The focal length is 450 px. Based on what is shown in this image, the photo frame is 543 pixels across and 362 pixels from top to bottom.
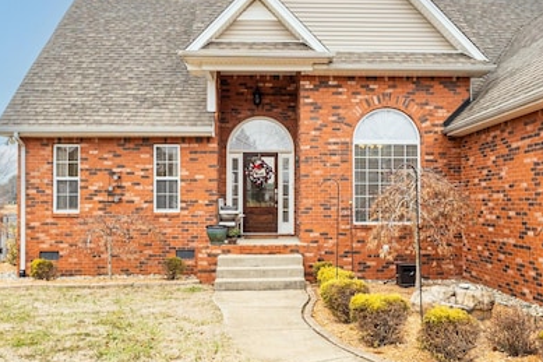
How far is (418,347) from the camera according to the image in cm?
519

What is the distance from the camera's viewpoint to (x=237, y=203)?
12496 mm

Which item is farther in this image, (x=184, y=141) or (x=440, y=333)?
(x=184, y=141)

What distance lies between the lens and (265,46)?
10.2 m

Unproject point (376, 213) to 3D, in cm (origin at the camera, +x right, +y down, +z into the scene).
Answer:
(219, 68, 944)

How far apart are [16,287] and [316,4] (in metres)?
9.35

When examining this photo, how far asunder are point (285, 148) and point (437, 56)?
4410 millimetres

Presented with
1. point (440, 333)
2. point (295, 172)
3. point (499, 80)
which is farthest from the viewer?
point (295, 172)

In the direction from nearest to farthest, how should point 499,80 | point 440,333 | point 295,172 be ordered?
point 440,333 < point 499,80 < point 295,172

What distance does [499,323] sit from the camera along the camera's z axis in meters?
5.37

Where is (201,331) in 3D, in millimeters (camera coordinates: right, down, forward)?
(-959, 2069, 6081)

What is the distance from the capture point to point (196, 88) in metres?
11.7

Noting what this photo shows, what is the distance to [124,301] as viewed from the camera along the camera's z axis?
26.7 ft

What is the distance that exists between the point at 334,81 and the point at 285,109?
2199 mm

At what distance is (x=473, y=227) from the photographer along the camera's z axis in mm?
9940

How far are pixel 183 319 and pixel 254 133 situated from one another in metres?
6.67

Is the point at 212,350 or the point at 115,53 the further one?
the point at 115,53

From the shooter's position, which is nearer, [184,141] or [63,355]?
[63,355]

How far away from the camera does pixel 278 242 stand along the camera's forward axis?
10.2m

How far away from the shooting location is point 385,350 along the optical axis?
17.5 feet

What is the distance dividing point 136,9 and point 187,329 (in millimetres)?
11632

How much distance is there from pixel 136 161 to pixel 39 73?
12.2ft

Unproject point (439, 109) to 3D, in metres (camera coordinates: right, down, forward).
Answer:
(3.89, -1.65, 10.58)
